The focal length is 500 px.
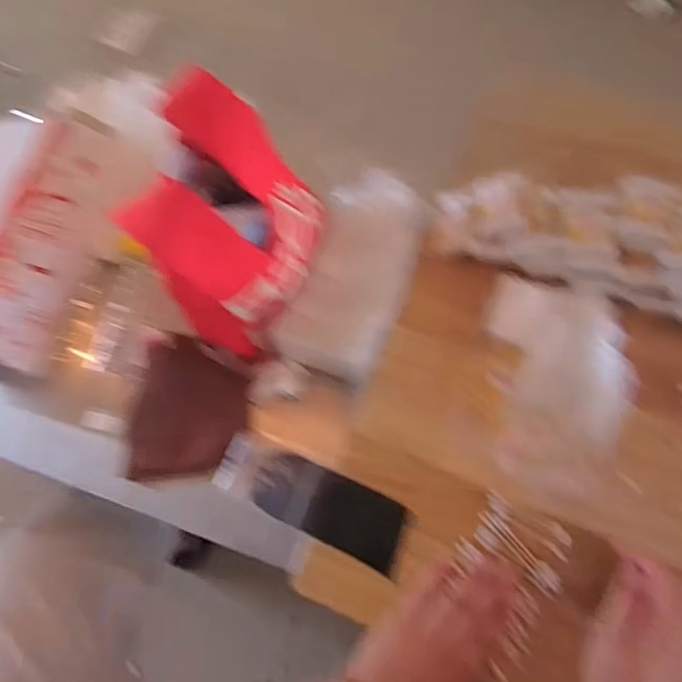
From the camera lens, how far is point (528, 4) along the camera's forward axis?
49.33 inches

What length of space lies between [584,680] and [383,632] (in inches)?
6.27

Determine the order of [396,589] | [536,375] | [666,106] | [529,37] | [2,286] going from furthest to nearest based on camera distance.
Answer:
[529,37] → [666,106] → [2,286] → [536,375] → [396,589]

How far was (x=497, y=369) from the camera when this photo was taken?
0.54m

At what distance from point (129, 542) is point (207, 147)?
0.60 meters

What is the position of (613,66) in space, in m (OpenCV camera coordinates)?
(0.677, -0.680, 1.159)

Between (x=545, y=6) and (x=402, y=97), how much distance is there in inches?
17.39

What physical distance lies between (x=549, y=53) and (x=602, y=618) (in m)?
1.35

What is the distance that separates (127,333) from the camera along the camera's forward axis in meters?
0.59

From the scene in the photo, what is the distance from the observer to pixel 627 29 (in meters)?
1.13

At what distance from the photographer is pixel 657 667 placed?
418 mm

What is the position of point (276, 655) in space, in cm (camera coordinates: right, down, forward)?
(-9.8, 48.2, 85.1)

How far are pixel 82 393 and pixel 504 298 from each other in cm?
48.1

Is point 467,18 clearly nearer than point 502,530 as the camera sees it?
No

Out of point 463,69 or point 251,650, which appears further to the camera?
point 463,69

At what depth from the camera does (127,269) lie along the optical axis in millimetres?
602

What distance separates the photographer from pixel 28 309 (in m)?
0.61

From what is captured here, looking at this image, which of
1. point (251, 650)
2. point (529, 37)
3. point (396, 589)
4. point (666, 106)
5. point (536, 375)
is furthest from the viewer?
point (529, 37)

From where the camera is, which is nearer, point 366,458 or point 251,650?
point 366,458

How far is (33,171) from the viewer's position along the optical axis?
24.58 inches

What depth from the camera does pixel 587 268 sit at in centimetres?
52.1

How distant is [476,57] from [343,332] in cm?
120.5

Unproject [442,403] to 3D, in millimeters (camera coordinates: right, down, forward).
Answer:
(106, 64, 536)
